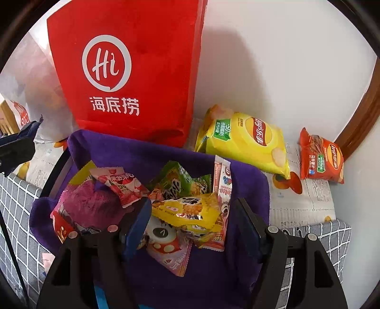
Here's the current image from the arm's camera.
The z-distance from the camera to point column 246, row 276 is 0.120m.
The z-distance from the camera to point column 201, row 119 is 0.316m.
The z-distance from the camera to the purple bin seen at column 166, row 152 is 0.211m.
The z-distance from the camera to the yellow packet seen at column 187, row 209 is 0.119m.
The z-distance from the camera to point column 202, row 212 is 0.114m.
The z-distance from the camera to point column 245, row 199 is 0.193m.
